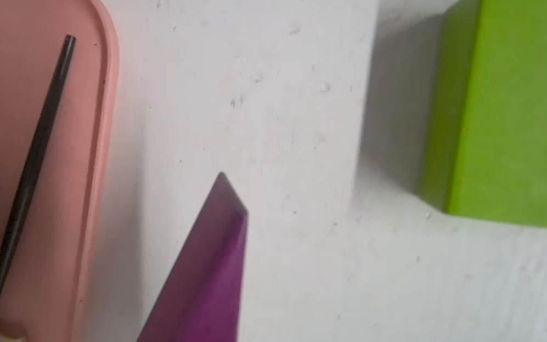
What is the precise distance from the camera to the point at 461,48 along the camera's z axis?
128 mm

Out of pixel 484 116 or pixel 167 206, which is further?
pixel 167 206

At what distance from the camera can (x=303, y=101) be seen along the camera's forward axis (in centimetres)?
15.2

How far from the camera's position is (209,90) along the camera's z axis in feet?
0.505

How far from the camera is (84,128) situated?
0.512 ft

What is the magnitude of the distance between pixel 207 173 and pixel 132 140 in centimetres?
3.7

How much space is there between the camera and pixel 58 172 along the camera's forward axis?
0.521 feet

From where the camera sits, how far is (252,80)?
0.153 meters

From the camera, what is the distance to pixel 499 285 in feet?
0.505

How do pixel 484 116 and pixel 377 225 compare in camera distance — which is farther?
pixel 377 225

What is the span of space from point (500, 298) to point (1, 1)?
0.237 metres

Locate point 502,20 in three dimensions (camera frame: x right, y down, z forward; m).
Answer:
(0.057, -0.037, 0.118)

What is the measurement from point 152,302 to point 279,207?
73 mm

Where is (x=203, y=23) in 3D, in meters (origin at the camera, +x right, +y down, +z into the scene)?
(-0.029, -0.057, 0.151)

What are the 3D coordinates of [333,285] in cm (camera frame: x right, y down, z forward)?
(2.1, 4.2, 15.8)

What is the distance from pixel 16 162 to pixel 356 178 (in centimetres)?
15.7

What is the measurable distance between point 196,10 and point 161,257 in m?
0.102

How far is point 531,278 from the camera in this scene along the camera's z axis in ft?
0.502

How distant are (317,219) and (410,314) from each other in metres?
0.046

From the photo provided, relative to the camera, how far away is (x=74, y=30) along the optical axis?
15.2 cm
